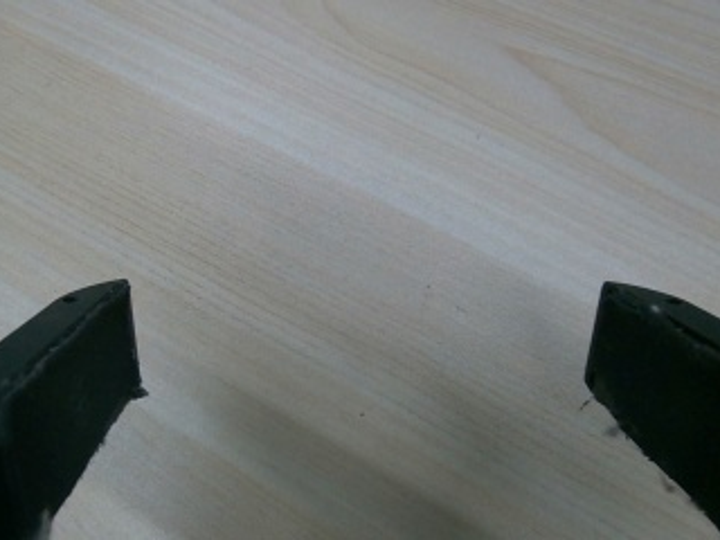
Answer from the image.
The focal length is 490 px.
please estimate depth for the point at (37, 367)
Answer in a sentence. From the viewpoint of this photo, the point at (37, 367) is 6 cm away.
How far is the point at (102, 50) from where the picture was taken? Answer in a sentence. The z-distance from the camera to the point at (102, 50) is 16 cm.
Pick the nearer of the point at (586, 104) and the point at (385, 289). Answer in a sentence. Comparing the point at (586, 104) and the point at (385, 289), the smaller distance from the camera belongs to the point at (385, 289).
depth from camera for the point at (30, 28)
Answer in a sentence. The point at (30, 28) is at a depth of 16 cm.
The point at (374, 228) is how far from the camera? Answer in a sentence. The estimated depth of the point at (374, 228) from the camera is 14 cm.
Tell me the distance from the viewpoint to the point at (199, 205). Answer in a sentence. The camera is separated from the point at (199, 205) by 14 cm.
